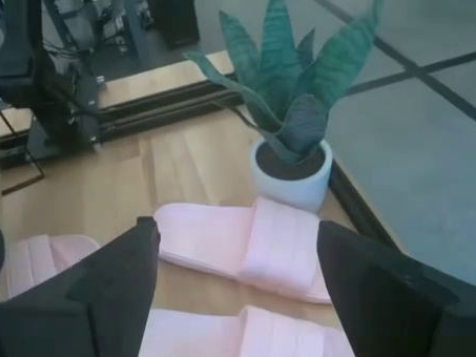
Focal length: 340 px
### If the arm carries something sideways from the pale pink slide @ <41, 255> to the small potted plant @ <291, 84>, which direction does it move across the picture, right or left? Format: JSON
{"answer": "right"}

### If this photo were mirrored left-to-right, would the pale pink slide @ <41, 255> then appear to the right of the small potted plant @ <291, 84>? Format: JSON
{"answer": "yes"}

### Suppose the picture is drawn on a screen starting at its bottom row. Which shows up first, the pale pink slide @ <41, 255> or the small potted plant @ <291, 84>? Format: JSON
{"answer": "the pale pink slide"}

